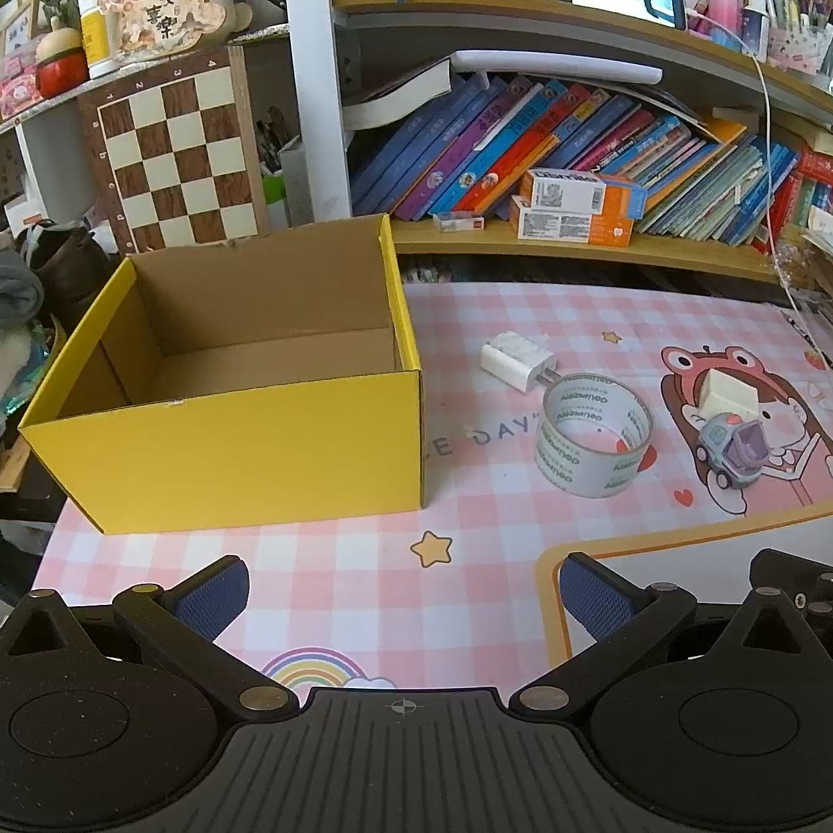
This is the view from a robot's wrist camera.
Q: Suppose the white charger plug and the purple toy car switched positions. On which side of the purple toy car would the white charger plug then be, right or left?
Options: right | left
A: right
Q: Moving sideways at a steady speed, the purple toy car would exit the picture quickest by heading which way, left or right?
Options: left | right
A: right
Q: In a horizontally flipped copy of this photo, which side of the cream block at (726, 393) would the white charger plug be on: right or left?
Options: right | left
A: right
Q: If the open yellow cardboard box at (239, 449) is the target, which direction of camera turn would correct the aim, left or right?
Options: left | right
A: left
